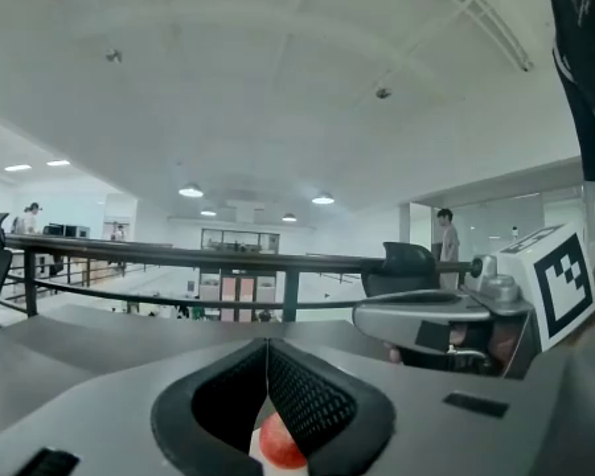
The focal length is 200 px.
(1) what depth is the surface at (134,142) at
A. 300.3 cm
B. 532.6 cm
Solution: A.
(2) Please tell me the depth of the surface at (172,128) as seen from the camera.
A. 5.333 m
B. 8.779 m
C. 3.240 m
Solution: C.
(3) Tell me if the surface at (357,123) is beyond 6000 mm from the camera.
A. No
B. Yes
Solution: A.
